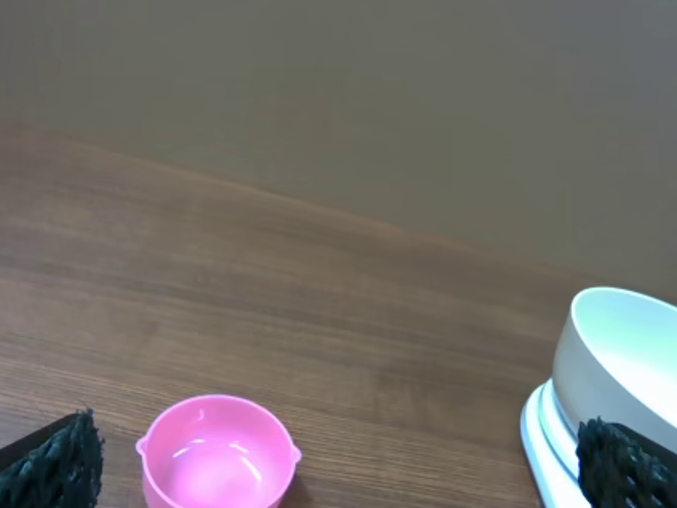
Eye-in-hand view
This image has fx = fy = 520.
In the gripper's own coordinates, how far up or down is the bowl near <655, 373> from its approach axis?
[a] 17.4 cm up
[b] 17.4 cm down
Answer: [b]
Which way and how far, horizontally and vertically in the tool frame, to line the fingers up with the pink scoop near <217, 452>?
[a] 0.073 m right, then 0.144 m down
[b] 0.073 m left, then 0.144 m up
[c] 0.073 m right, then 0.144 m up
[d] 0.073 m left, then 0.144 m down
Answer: [d]
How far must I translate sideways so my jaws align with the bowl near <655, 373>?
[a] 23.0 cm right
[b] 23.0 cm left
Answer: [a]
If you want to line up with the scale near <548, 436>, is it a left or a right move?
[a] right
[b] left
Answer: [a]
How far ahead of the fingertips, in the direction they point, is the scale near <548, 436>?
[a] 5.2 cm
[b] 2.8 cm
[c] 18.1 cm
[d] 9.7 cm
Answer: [c]
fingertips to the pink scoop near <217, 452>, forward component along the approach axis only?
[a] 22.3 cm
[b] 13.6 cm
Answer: [b]
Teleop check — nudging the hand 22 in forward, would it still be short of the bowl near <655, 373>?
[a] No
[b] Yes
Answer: [a]
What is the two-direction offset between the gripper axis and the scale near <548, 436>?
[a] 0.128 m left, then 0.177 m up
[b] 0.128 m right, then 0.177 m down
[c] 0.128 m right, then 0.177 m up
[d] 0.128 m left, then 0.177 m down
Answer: [b]
